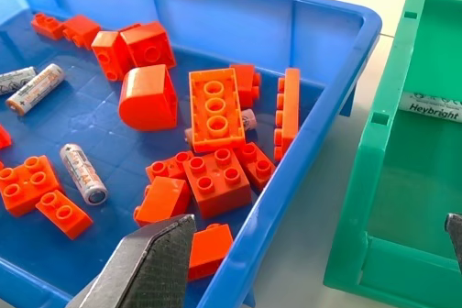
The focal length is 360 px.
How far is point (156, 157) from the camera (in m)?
0.248
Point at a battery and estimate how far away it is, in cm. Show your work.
Location: (49, 78)
Edge pixels: (12, 109), (60, 69)
Apparent size = √((60 − 12)² + (109 − 69)²) = 62 px
Real size ≈ 5.0 cm
Depth = focal length × real size ÷ apparent size = 360 × 5.0 ÷ 62 = 29.0 cm
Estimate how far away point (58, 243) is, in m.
0.210
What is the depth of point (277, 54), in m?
0.276
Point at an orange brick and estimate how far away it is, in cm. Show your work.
Location: (54, 204)
Edge pixels: (54, 224), (74, 202)
Apparent size = √((74 − 54)² + (224 − 202)²) = 30 px
Real size ≈ 1.6 cm
Depth = focal length × real size ÷ apparent size = 360 × 1.6 ÷ 30 = 19.2 cm
